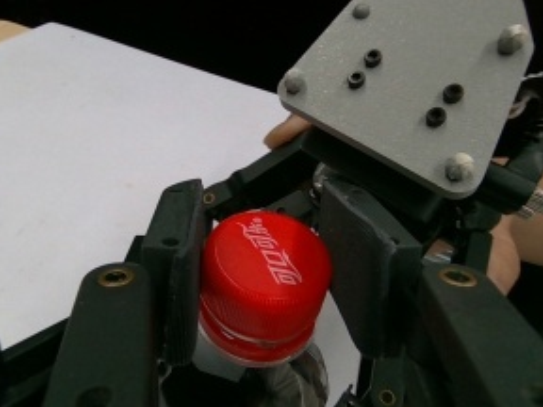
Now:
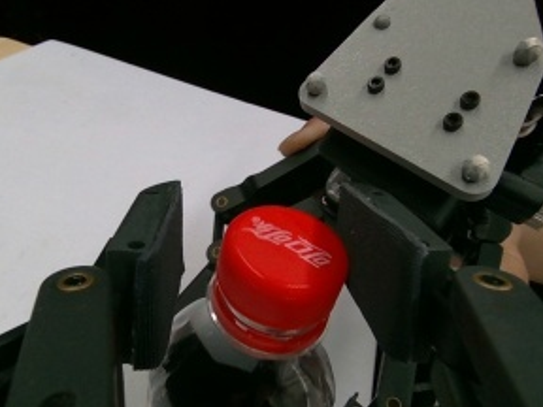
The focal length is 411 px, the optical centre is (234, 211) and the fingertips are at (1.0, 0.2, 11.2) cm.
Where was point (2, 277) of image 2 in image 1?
[1, 253]
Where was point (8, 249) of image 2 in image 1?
[7, 226]
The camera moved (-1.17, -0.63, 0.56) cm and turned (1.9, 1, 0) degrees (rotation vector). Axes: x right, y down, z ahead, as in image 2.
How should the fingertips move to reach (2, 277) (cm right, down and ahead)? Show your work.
Match in image 1: (1, 253)
Lens distortion: small
Corrected for the turn = (1, 253) rotated by (-1.9, -1, 0) degrees = (-10, 267)
Shift in x = -10 - 2 = -12 px
Pixels from centre = -10 - 234 = -244 px
Depth = (focal length · move right - pixels from centre · move ahead) / shift = (411 · (-1.17) - (-244) · 0.56) / (-12) = (-480.87 - (-136.64)) / (-12) = -344.23 / (-12) = 28.7 cm
Right of the camera = (x - centre x) · depth / focal length = (2 - 234) · 28.7 / 411 = -16.2 cm
Down from the camera = (y - centre y) · depth / focal length = (277 - 211) · 28.7 / 411 = 4.6 cm
From the fingertips = (right, down, depth) - fingertips = (-16.2, 4.6, 28.7) - (1.0, 0.2, 11.2) = (-17.2, 4.4, 17.5) cm
Between the fingers? no
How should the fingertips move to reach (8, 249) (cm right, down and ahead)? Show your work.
Match in image 1: (7, 226)
Lens distortion: small
Corrected for the turn = (7, 226) rotated by (-1.9, -1, 0) degrees = (-3, 240)
Shift in x = -3 - 8 = -11 px
Pixels from centre = -3 - 234 = -237 px
Depth = (focal length · move right - pixels from centre · move ahead) / shift = (411 · (-1.17) - (-237) · 0.56) / (-11) = (-480.87 - (-132.72)) / (-11) = -348.15 / (-11) = 31.6 cm
Right of the camera = (x - centre x) · depth / focal length = (8 - 234) · 31.6 / 411 = -17.4 cm
Down from the camera = (y - centre y) · depth / focal length = (249 - 211) · 31.6 / 411 = 2.9 cm
From the fingertips = (right, down, depth) - fingertips = (-17.4, 2.9, 31.6) - (1.0, 0.2, 11.2) = (-18.4, 2.7, 20.4) cm
Between the fingers? no
